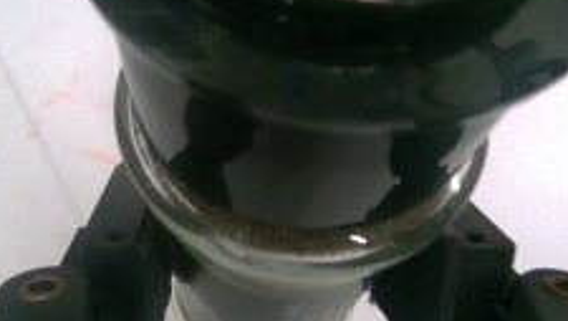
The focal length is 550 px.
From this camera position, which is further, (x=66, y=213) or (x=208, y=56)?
(x=66, y=213)

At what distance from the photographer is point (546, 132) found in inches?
8.70

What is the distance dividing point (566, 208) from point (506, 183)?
0.02 meters

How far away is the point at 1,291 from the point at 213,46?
0.147ft

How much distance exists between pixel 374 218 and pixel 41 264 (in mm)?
152

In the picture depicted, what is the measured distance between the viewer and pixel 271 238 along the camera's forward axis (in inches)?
2.56

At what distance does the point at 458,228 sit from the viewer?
0.08m

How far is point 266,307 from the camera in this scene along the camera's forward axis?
8.6cm

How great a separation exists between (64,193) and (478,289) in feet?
0.52

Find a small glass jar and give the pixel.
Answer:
[311, 178]

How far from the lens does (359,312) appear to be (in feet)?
0.59

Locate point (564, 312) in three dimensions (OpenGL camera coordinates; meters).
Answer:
(0.033, -0.018, -0.070)

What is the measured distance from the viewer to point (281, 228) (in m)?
0.07

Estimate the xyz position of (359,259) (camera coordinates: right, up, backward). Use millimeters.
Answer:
(9, -12, -67)

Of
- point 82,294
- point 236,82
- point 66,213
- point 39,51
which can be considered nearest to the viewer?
point 236,82

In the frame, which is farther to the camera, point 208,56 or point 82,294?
point 82,294

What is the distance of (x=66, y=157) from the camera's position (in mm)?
202

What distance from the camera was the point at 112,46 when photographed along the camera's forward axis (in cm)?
23.0
